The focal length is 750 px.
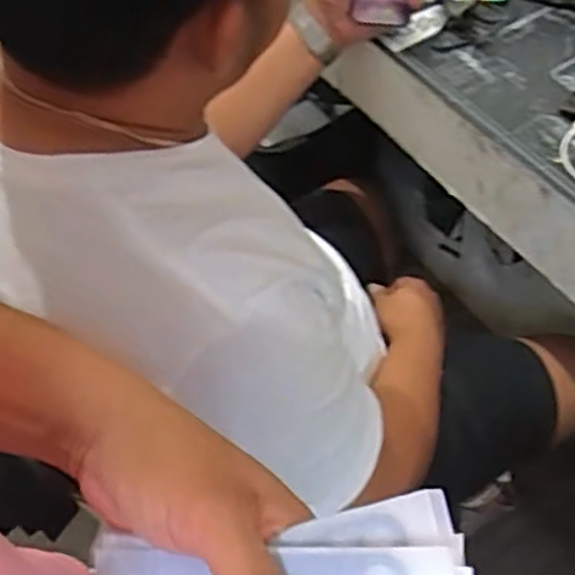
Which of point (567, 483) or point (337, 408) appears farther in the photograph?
point (567, 483)

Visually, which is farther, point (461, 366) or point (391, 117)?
point (391, 117)

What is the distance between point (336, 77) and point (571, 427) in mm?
546

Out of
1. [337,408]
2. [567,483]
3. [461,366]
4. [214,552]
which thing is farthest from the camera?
[567,483]

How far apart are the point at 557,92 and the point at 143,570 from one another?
29.10 inches

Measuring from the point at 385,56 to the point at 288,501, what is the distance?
0.736 metres

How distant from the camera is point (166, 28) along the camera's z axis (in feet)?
1.497

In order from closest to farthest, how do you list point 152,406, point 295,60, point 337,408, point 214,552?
1. point 214,552
2. point 152,406
3. point 337,408
4. point 295,60

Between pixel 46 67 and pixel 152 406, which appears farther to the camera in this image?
pixel 46 67

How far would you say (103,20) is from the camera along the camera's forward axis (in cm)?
46.7

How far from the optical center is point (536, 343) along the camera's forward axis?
943 mm

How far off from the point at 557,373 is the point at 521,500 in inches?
19.03

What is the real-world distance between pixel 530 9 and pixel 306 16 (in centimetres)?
27.7

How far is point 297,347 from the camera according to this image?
0.509 m

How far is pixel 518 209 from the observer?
2.731 ft

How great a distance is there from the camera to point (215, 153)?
616mm

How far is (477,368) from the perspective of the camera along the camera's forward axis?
87.1 centimetres

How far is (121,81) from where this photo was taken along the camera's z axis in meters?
0.503

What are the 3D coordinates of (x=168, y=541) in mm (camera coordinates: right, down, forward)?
(-44, 94, 273)

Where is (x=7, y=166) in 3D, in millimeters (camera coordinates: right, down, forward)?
(-183, -76, 545)

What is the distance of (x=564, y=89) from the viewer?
2.814 feet

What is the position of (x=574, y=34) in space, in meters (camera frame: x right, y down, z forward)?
(0.341, -0.296, 0.905)

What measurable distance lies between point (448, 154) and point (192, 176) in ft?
1.391
